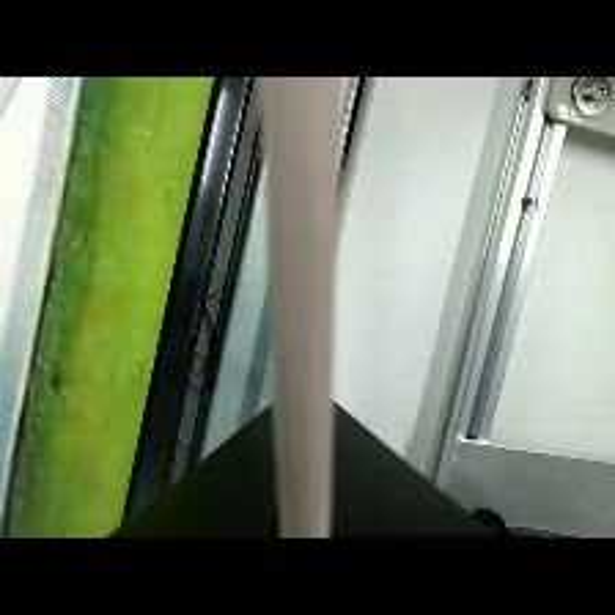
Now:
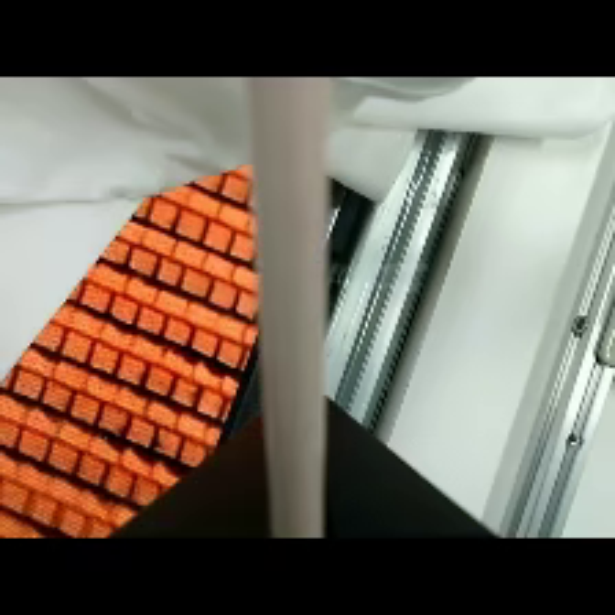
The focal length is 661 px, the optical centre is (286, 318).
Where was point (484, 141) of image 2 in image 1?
out of view
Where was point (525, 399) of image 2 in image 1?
[484, 154]
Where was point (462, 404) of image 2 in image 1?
[419, 165]
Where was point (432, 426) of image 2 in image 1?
[390, 190]
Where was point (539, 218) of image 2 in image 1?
out of view
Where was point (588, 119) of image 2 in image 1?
out of view
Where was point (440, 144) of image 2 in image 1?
out of view
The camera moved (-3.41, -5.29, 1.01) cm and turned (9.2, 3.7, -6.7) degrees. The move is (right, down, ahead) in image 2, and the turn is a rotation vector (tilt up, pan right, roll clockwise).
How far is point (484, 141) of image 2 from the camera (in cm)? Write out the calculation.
Match in image 1: out of view, so can't triangulate
Depth: about 29.4 cm
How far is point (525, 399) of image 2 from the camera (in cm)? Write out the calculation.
Match in image 1: (484, 154)
Lens distortion: small
Corrected for the turn = (484, 154) rotated by (-9.2, -3.7, 6.7) degrees = (445, 285)
Shift in y = 285 - 399 = -114 px
Pixels from centre = 285 - 318 = -33 px
Depth = (focal length * move down - pixels from centre * move ahead) / shift = (661 * (-5.29) - (-33) * 1.01) / (-114) = (-3496.69 - (-33.33)) / (-114) = -3463.36 / (-114) = 30.4 cm
